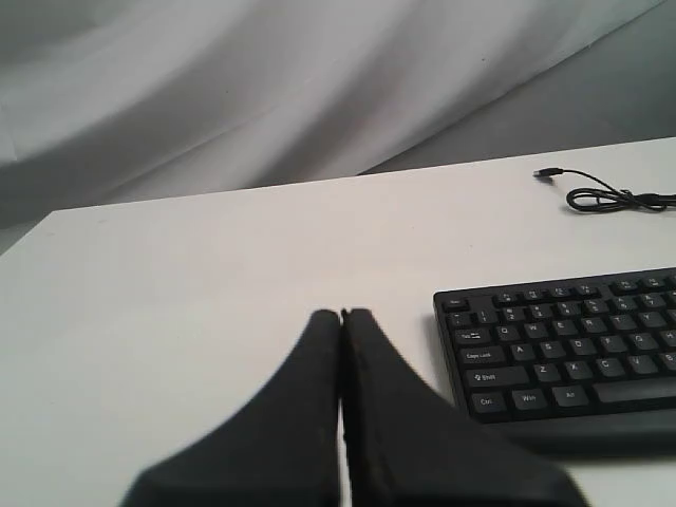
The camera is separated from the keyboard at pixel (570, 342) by 332 mm.
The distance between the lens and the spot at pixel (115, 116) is 843 mm.
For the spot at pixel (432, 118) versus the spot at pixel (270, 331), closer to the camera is the spot at pixel (270, 331).
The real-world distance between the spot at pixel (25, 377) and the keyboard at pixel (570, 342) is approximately 415 mm.
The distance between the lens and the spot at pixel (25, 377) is 427 mm.
